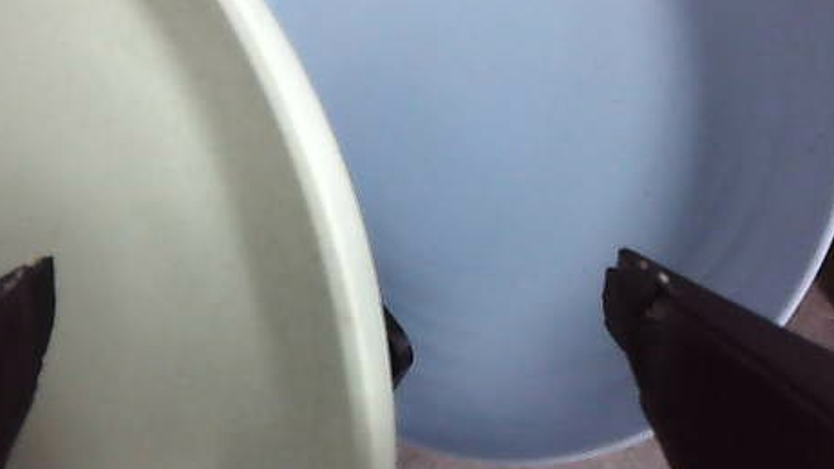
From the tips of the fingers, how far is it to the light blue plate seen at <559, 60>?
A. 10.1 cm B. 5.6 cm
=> A. 10.1 cm
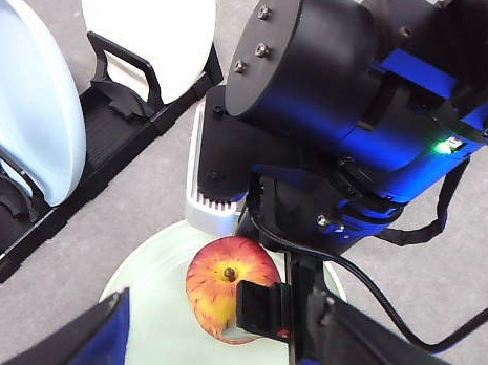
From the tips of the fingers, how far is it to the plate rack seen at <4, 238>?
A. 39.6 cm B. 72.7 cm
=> A. 39.6 cm
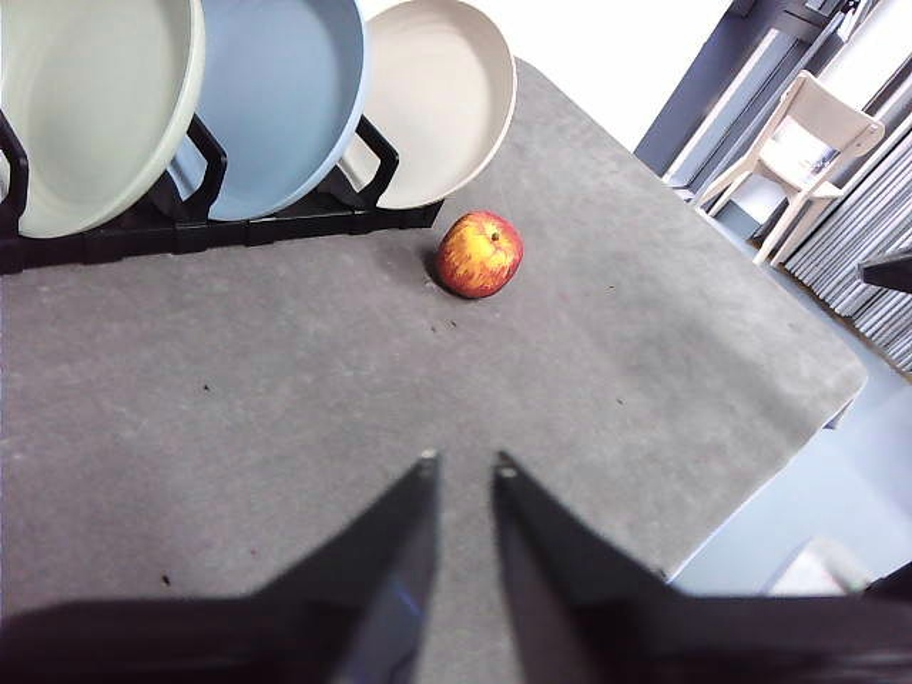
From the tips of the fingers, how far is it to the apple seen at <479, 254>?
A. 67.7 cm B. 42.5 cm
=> B. 42.5 cm
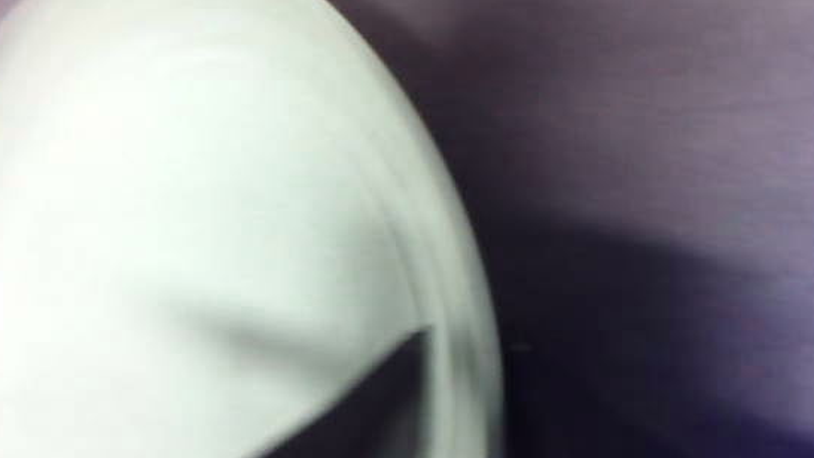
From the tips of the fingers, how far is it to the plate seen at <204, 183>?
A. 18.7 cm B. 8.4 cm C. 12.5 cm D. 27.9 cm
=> B. 8.4 cm
